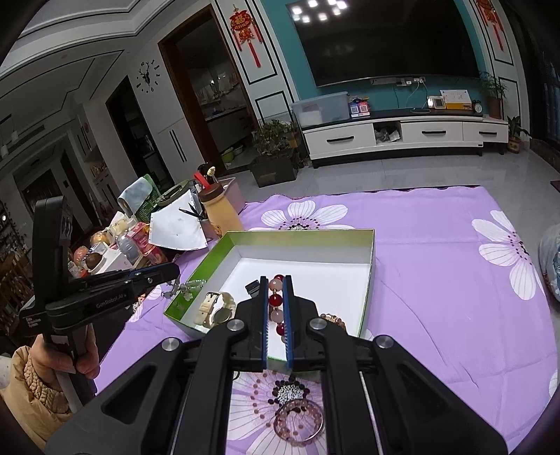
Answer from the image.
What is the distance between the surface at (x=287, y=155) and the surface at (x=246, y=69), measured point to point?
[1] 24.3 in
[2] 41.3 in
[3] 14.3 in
2
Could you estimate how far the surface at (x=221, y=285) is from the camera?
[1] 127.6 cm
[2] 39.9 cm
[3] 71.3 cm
2
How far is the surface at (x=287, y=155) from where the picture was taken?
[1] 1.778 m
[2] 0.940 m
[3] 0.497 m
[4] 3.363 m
1
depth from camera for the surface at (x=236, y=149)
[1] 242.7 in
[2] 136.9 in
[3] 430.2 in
2
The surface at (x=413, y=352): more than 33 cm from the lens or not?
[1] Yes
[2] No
2
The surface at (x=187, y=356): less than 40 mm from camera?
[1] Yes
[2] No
2
